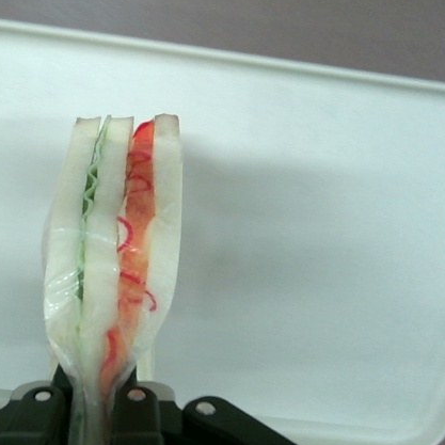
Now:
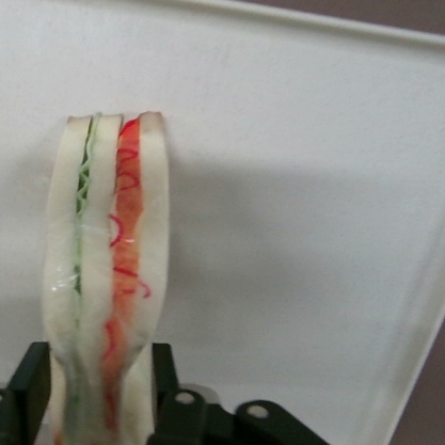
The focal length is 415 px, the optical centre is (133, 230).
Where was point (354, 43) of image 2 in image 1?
[439, 97]
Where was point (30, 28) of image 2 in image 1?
[180, 89]
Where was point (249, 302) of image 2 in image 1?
[338, 304]
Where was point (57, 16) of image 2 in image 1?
[202, 80]
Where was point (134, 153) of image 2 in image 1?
moved
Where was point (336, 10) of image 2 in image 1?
[426, 72]
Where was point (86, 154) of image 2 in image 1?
moved
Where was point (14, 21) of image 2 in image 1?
[168, 84]
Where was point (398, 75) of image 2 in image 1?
out of view
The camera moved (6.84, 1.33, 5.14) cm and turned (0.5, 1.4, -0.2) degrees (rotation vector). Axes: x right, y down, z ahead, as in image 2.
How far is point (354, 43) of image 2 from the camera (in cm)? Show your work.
Same point in image 1: (439, 97)
Lens distortion: small
Corrected for the turn = (439, 97) rotated by (-0.5, -1.4, 0.2) degrees = (423, 104)
Parallax in x = 423 - 354 = 69 px
Pixels from centre = 423 - 133 = 290 px
Depth = (focal length · move right - pixels from centre · move ahead) / parallax = (415 · 6.84 - 290 · 5.14) / 69 = (2838.6 - 1490.6) / 69 = 1348 / 69 = 19.5 cm
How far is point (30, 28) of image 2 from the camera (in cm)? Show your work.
Same point in image 1: (180, 89)
Lens distortion: small
Corrected for the turn = (180, 89) rotated by (-0.5, -1.4, 0.2) degrees = (170, 94)
Parallax in x = 170 - 30 = 140 px
Pixels from centre = 170 - 133 = 37 px
Depth = (focal length · move right - pixels from centre · move ahead) / parallax = (415 · 6.84 - 37 · 5.14) / 140 = (2838.6 - 190.18) / 140 = 2648.42 / 140 = 18.9 cm
